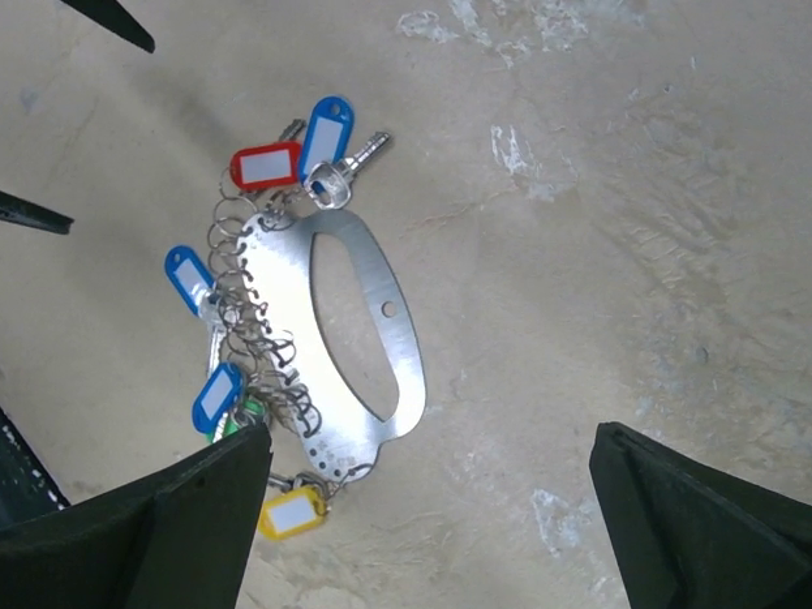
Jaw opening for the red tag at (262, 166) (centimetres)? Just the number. 2.2
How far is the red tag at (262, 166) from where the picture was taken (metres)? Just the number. 0.306
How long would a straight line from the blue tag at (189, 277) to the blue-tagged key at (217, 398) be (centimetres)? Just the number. 7.2
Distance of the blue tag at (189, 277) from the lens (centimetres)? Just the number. 32.7
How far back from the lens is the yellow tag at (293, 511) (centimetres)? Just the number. 31.0
